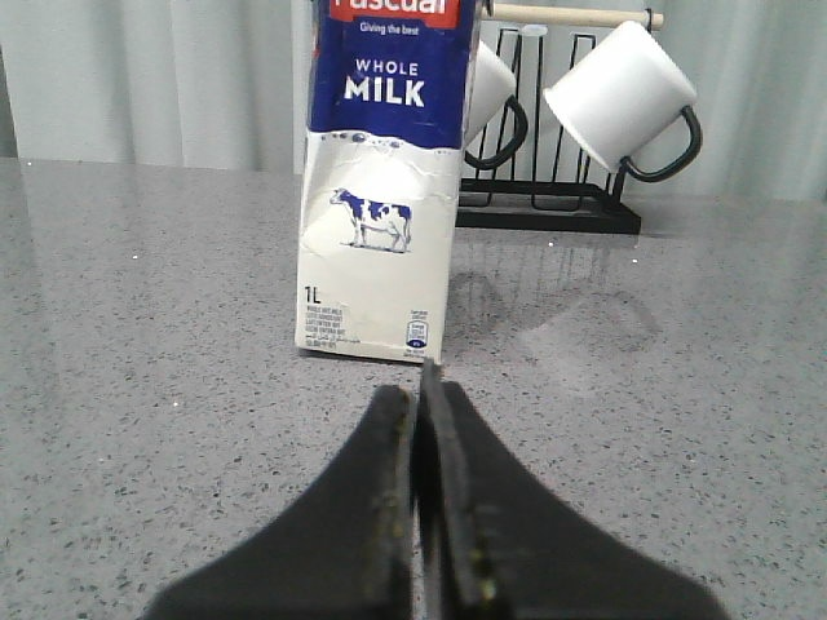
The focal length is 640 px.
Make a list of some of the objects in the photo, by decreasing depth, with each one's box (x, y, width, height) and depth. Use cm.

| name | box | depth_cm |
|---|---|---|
| black metal mug rack | [456, 25, 185, 210] | 66.8 |
| white mug | [544, 22, 158, 160] | 48.8 |
| white mug | [464, 41, 63, 128] | 48.4 |
| milk carton | [296, 0, 182, 362] | 27.1 |

